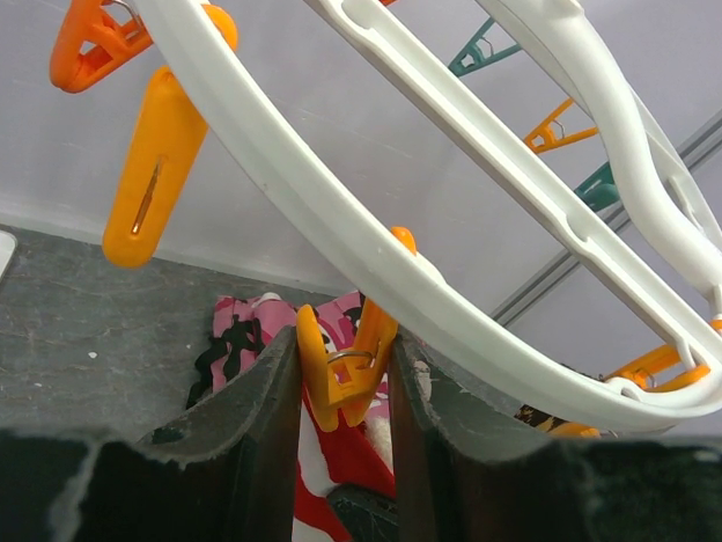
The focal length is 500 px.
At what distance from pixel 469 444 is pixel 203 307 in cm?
56.9

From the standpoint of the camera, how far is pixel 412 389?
95 millimetres

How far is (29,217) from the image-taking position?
548mm

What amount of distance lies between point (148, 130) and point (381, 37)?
80 millimetres

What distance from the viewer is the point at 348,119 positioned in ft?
1.87

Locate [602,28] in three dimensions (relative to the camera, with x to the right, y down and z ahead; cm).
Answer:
(26.6, -26.8, 55.4)

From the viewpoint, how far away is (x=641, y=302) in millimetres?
191

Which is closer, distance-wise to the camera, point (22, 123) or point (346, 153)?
point (22, 123)

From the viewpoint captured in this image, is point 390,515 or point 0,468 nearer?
point 0,468

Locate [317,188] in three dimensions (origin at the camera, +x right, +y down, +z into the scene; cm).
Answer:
(-0.9, -1.7, 10.1)

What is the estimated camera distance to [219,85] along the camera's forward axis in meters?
0.10

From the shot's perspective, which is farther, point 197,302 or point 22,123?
point 197,302

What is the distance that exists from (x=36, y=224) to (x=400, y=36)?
1.778 ft

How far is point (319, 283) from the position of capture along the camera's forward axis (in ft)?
2.45

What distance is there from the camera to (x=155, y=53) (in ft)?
1.53

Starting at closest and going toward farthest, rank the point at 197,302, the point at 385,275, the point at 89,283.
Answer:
the point at 385,275 < the point at 89,283 < the point at 197,302

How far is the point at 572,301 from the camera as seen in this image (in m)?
0.83

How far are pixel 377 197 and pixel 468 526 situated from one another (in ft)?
2.04

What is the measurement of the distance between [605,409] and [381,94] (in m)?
0.49

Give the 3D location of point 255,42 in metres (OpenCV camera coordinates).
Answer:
(-0.103, -0.222, 0.484)

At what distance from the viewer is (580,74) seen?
0.22 metres

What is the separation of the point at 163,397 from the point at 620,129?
458mm

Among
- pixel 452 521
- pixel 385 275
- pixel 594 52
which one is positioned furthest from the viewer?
pixel 594 52
